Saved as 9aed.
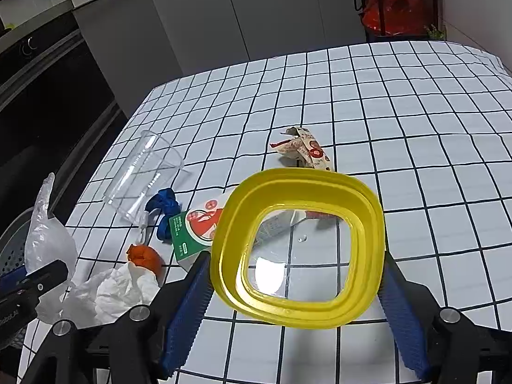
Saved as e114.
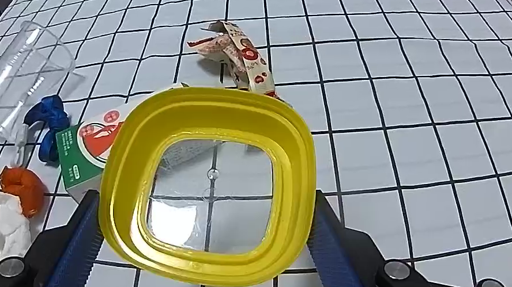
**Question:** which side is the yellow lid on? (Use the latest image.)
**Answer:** Left

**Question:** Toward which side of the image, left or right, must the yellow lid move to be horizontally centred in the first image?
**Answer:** Left

